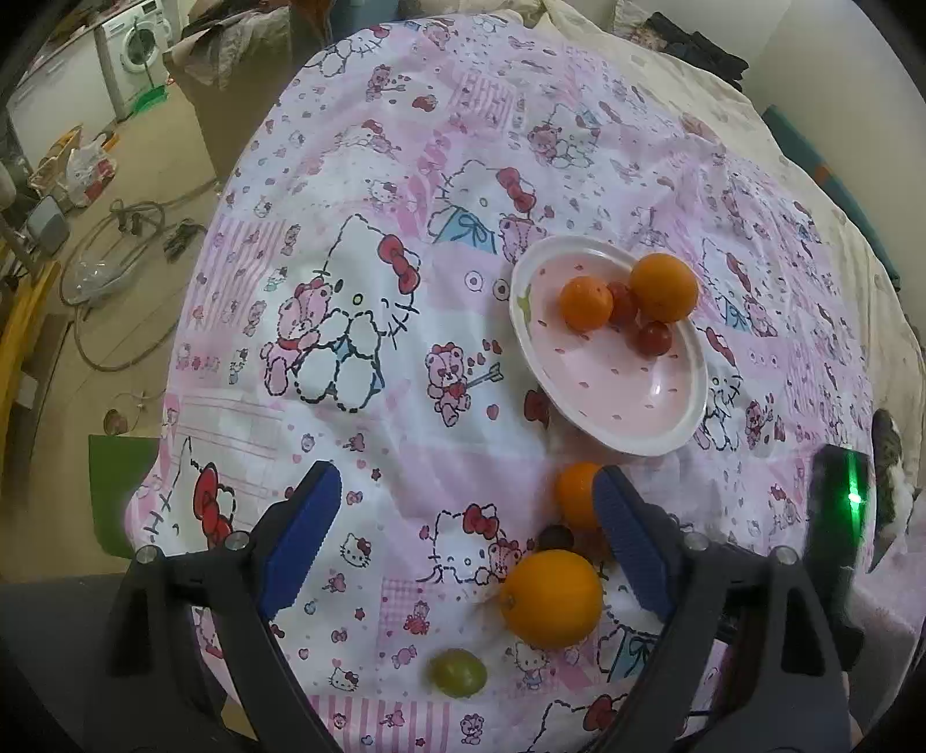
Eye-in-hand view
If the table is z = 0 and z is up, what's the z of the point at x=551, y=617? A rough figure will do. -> It's 5 centimeters up.
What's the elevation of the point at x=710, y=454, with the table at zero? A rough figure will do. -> Its height is 2 centimeters.
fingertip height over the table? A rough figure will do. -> I'd estimate 8 centimeters.
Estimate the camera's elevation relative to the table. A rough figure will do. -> It's 21 centimeters up.
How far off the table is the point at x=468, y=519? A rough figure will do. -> Its height is 0 centimeters.
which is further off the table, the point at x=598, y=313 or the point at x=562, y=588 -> It's the point at x=562, y=588.
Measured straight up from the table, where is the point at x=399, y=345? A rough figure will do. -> Its height is 0 centimeters.
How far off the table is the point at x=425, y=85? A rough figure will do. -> Its height is 2 centimeters.
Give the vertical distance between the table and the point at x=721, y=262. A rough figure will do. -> Its height is 3 centimeters.
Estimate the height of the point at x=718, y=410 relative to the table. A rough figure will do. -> Its height is 2 centimeters.
